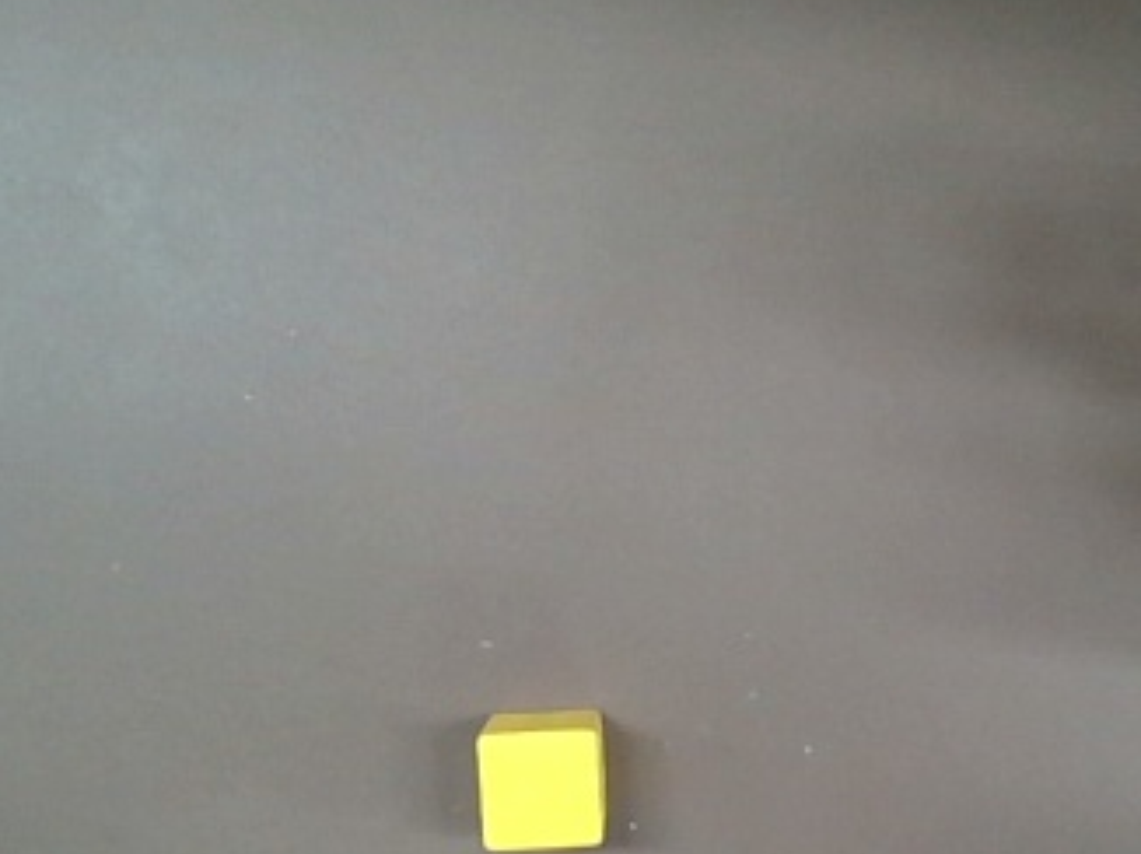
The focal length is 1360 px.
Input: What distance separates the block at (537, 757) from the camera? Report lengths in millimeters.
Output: About 558 mm.
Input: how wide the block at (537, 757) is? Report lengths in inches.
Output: About 2.0 in.
